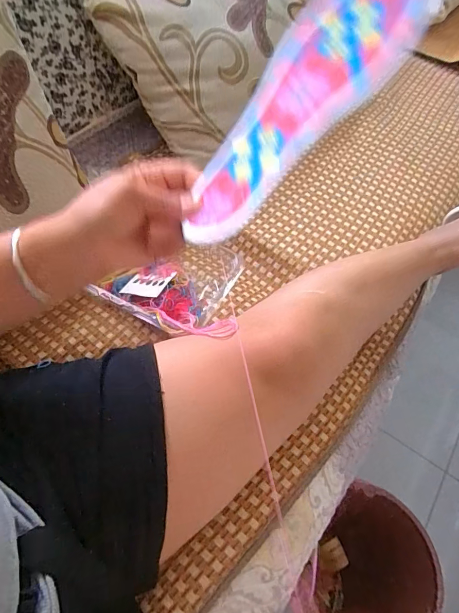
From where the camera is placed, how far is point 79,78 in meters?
0.66

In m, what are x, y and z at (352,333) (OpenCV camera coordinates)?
(0.162, 0.039, 0.516)

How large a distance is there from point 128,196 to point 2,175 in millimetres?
244

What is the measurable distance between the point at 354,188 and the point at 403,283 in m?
0.28

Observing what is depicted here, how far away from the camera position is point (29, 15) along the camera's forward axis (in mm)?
561

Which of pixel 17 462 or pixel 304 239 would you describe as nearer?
pixel 17 462

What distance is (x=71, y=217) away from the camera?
0.948 ft

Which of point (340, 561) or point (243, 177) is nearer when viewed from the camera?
point (243, 177)

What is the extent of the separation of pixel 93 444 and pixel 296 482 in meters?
0.24

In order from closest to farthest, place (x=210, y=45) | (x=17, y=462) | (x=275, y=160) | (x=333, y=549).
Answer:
(x=275, y=160)
(x=17, y=462)
(x=210, y=45)
(x=333, y=549)

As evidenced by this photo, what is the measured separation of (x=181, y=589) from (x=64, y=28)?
0.79 metres

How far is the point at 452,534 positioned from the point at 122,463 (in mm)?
924

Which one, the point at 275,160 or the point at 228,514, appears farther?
the point at 228,514

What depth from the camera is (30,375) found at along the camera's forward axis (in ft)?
1.37

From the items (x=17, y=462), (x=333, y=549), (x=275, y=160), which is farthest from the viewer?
(x=333, y=549)

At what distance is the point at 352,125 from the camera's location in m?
0.88

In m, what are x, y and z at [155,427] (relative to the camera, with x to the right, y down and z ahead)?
(-0.075, 0.123, 0.378)

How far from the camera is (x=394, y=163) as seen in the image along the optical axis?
82.4cm

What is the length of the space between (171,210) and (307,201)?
48.6 cm

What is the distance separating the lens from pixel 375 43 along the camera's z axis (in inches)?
11.07

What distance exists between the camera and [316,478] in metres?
0.46

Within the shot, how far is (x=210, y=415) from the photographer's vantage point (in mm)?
386

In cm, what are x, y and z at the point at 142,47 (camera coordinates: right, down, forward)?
(-14.1, -41.2, 62.8)
